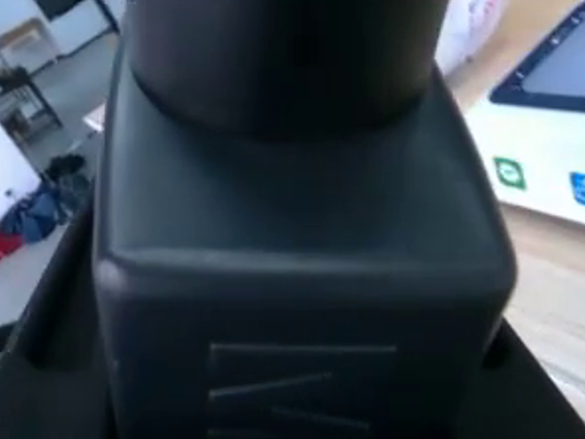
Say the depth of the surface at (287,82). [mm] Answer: about 61 millimetres
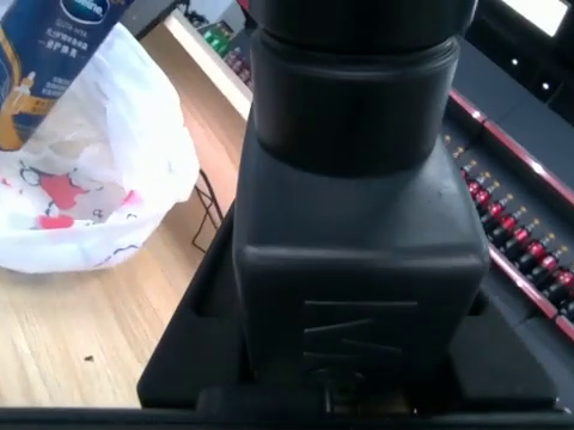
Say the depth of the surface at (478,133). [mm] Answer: about 1867 millimetres
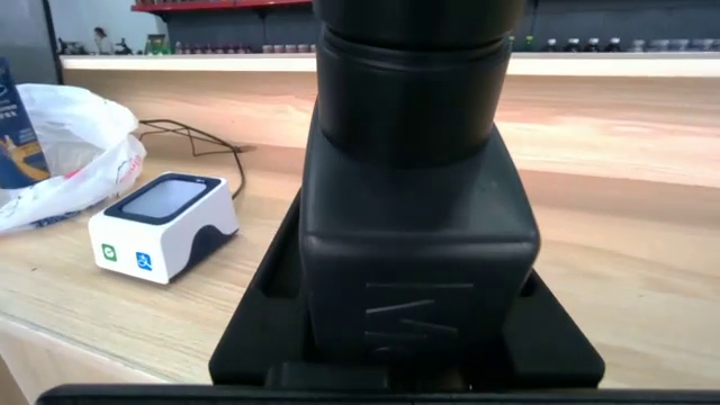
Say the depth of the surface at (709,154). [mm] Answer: about 490 millimetres
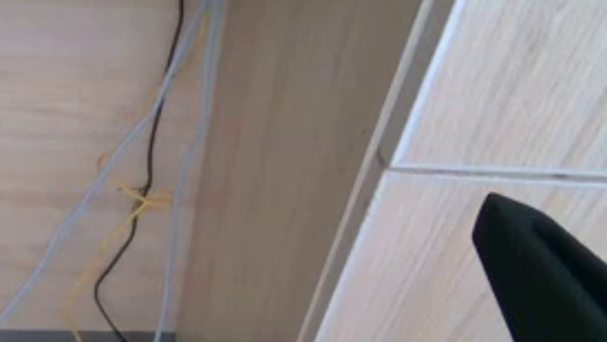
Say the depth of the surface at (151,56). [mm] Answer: about 909 millimetres
